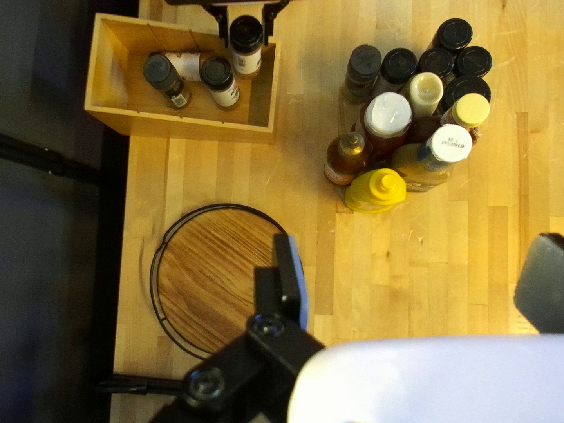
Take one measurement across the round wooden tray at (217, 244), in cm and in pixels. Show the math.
Physical size ~ 24.0 cm
Opposite edges: (179, 345), (235, 204)
Size in the image = sqrt((235 - 179)**2 + (345 - 204)**2) = 152 px
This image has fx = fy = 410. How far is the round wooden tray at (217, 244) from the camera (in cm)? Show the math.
Distance = focal length * physical size / size in the image = 410 * 24.0 / 152 = 64.7 cm
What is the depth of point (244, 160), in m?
0.685
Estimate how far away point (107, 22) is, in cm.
60.9
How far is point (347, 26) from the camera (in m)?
0.678
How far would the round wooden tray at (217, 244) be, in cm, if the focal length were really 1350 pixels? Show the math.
Distance = focal length * physical size / size in the image = 1350 * 24.0 / 152 = 213.2 cm
